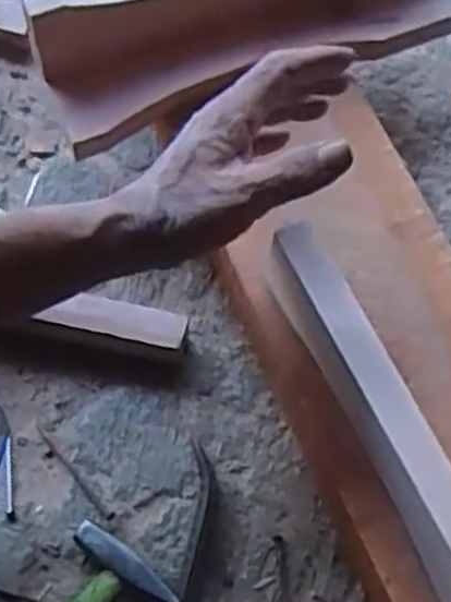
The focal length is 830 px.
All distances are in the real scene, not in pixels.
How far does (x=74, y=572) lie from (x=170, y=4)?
411 mm

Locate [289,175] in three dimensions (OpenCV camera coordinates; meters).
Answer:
(0.033, -0.065, 0.448)

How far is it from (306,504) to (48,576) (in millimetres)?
192

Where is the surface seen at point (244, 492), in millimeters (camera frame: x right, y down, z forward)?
(14, 139, 594)

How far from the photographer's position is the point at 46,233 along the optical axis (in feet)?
1.433

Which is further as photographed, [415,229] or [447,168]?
[447,168]

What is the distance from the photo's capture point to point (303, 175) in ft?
1.474

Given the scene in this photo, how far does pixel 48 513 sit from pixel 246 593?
154mm

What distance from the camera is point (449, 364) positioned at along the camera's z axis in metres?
0.576

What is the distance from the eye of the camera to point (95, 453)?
60.9 cm

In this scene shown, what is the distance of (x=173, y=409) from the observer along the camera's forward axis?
2.052 feet

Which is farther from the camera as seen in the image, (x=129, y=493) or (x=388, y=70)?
(x=388, y=70)

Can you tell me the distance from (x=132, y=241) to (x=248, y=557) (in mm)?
252

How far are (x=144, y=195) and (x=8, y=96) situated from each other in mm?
350

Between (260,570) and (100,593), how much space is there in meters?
0.114

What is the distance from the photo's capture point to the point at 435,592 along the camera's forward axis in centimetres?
49.8

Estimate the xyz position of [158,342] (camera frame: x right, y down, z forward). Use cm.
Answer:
(-5.0, 3.2, 60.9)

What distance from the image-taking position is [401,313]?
1.926ft

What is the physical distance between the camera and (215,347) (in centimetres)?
64.8

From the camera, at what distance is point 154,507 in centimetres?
58.8
